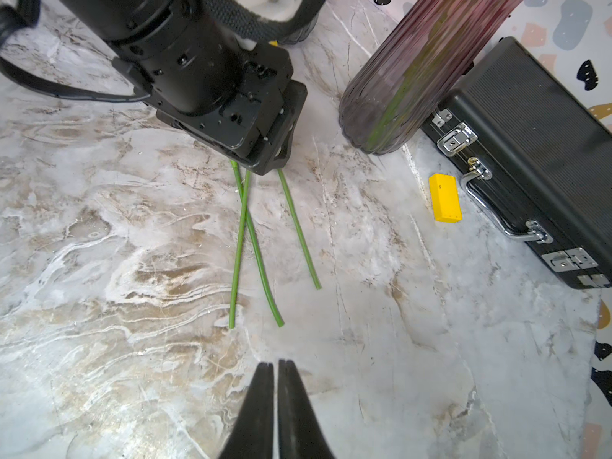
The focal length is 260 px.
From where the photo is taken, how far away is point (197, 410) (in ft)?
0.719

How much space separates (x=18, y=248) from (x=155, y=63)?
22.4 cm

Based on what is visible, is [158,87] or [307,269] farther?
[307,269]

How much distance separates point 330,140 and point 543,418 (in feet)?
1.307

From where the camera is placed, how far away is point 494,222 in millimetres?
392

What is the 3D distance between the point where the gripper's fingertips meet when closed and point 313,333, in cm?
18.4

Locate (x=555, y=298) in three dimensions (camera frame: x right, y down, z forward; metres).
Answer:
(0.338, 0.089, 0.394)

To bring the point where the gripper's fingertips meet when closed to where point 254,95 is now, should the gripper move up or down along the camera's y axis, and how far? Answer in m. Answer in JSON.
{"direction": "up", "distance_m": 0.126}

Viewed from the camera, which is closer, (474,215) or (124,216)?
(124,216)

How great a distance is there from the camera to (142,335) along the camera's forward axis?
0.719 ft

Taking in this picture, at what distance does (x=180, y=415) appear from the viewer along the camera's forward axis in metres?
0.214

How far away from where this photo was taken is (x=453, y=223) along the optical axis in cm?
37.2

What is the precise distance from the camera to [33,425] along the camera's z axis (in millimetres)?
179

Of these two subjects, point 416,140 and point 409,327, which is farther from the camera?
point 416,140

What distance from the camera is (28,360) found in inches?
7.38

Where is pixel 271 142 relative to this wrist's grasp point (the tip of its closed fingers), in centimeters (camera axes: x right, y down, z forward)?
(-1.3, -10.5, 7.7)

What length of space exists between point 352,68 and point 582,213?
1.093ft

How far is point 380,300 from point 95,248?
300 mm

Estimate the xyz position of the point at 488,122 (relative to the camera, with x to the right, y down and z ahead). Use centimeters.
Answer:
(22.0, -12.1, 34.0)

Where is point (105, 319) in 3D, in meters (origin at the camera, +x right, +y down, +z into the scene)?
(-0.181, 0.075, 0.212)

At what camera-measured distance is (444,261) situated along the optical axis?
35.1cm

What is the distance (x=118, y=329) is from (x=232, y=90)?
21.4 cm

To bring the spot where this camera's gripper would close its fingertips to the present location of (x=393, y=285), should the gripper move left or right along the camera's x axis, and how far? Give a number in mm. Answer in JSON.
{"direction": "right", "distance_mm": 111}

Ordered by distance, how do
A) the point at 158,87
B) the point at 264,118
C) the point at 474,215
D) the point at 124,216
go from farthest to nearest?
the point at 474,215 > the point at 124,216 > the point at 264,118 > the point at 158,87

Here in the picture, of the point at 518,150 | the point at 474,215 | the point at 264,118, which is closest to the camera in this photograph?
the point at 264,118

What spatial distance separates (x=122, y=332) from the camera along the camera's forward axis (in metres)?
0.214

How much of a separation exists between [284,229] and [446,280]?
8.41 inches
